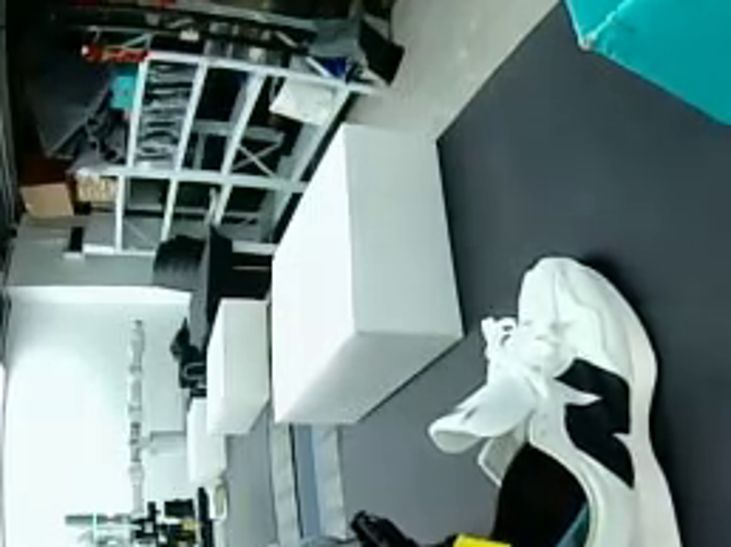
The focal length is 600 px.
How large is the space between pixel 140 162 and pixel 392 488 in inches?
148.31

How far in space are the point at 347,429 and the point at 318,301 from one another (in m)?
0.352

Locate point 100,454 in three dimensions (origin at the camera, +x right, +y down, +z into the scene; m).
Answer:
(-2.124, 1.223, 4.179)

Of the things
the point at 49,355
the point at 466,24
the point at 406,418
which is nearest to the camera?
the point at 406,418

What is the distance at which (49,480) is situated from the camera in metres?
3.968

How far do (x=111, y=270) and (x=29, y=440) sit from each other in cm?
157.7

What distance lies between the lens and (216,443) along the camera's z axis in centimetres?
254.0

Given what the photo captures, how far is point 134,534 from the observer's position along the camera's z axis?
5.249ft

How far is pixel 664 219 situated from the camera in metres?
0.435

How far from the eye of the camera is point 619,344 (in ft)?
1.385

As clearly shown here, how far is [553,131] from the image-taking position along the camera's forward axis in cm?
59.5

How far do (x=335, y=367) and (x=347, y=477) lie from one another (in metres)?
0.372

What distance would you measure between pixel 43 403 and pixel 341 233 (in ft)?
14.649

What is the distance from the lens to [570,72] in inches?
22.92

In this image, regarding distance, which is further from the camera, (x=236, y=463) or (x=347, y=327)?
(x=236, y=463)

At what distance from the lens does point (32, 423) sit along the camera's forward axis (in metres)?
4.132

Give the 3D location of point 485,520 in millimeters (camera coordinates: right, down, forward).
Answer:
(129, 272, 607)

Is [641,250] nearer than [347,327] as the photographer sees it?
Yes

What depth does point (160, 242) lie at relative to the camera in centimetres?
480.6

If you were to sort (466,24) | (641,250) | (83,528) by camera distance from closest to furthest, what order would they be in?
(641,250) → (83,528) → (466,24)

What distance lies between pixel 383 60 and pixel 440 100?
78.8 centimetres

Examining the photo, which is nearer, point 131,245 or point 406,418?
point 406,418

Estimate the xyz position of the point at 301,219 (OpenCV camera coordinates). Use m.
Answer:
(-0.100, -0.085, 0.921)
